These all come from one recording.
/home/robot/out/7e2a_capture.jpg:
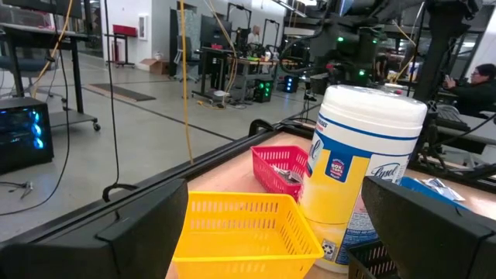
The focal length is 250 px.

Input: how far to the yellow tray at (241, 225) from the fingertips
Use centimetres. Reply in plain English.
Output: About 25.6 centimetres.
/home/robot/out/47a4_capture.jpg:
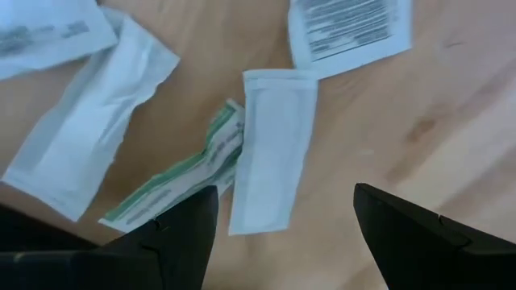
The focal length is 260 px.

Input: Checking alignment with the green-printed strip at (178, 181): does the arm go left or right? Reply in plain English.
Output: Should be left.
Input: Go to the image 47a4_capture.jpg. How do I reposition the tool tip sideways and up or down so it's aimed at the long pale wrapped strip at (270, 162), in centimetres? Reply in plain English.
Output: Adjust 0.5 centimetres to the left and 0.7 centimetres up.
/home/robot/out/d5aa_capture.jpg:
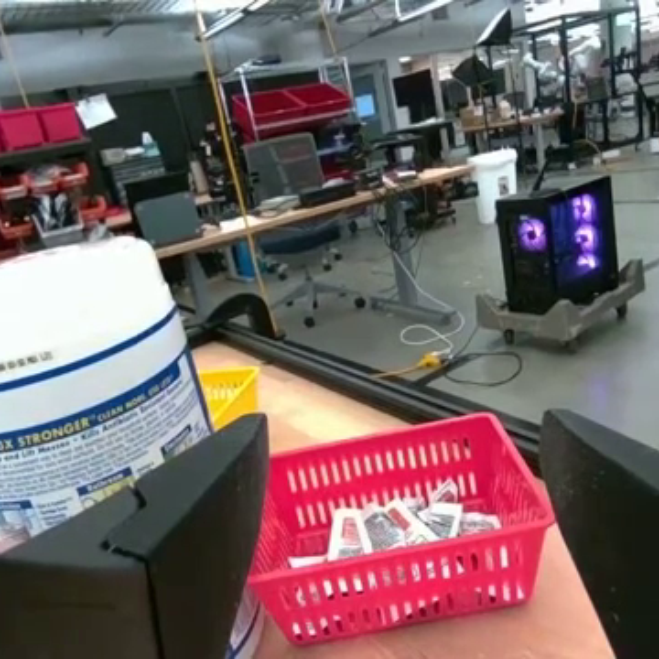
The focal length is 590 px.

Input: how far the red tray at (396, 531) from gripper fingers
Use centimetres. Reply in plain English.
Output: Something like 23.5 centimetres.
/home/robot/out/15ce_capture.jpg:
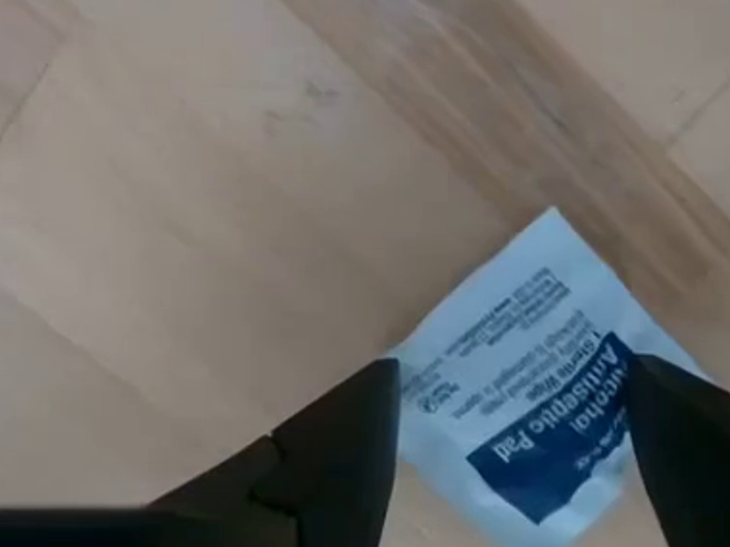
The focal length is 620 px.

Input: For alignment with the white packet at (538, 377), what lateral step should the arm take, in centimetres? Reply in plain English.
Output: 0.4 centimetres to the right.
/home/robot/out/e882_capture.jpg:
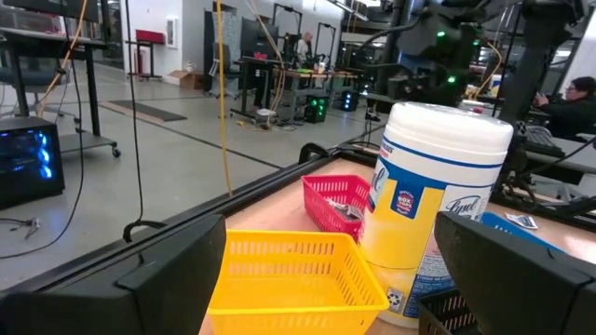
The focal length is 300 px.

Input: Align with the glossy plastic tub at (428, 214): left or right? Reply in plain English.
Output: Easy: right.
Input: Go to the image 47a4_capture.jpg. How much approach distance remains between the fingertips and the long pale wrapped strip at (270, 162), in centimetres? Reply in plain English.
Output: The long pale wrapped strip at (270, 162): 1.6 centimetres.
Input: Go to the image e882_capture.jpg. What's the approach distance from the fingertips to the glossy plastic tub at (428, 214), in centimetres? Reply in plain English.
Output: About 15.0 centimetres along the axis.
